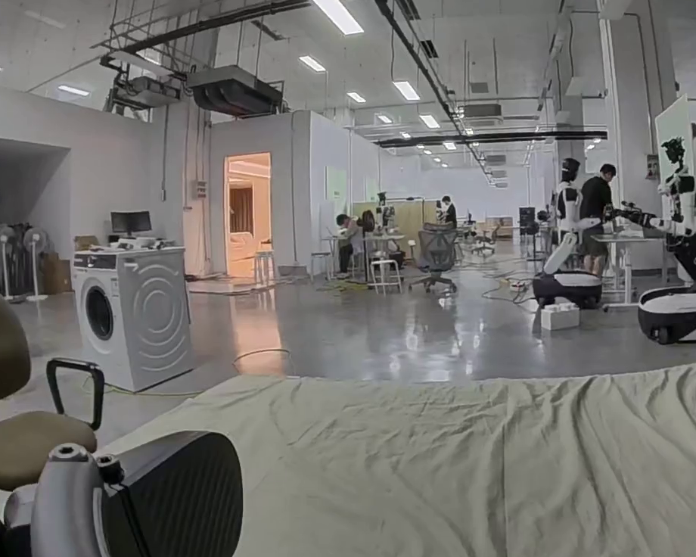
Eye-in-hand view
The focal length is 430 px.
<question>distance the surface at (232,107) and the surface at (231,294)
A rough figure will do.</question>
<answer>About 3.3 m</answer>
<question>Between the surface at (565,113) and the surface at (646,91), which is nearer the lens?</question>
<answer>The surface at (646,91)</answer>
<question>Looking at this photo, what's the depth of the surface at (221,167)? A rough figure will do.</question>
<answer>About 8.0 m</answer>
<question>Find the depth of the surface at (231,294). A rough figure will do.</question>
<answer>About 6.4 m</answer>
